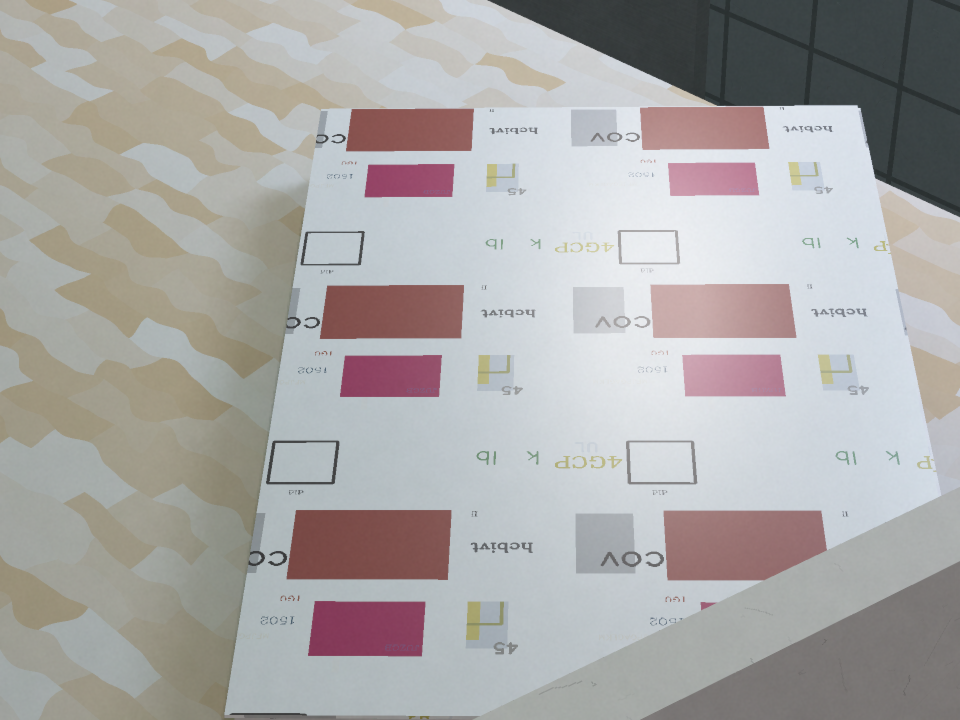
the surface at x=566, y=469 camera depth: 18.9in
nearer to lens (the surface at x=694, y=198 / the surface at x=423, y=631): the surface at x=423, y=631
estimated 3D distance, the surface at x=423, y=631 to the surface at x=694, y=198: 6.8in
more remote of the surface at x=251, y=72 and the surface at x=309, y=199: the surface at x=251, y=72
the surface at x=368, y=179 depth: 22.6in
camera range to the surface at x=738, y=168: 22.6in
